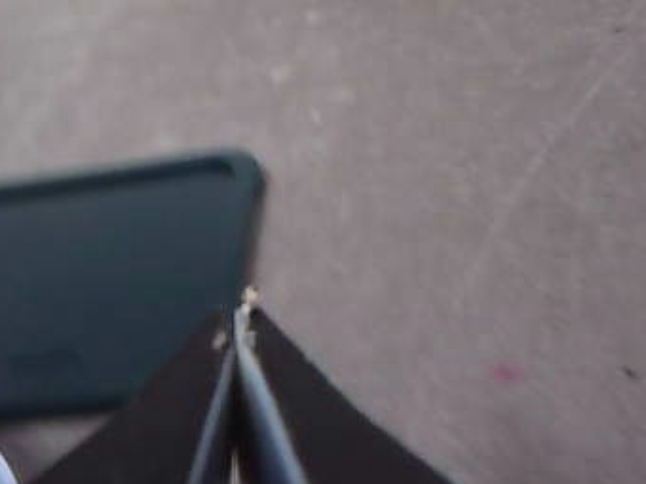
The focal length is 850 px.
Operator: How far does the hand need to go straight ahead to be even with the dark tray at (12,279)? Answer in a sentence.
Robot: The fingertips would come level with the dark tray at (12,279) after a forward move of 236 mm.
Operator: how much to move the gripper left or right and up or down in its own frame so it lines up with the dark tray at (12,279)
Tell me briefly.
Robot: Go 101 mm to the left and 116 mm down.
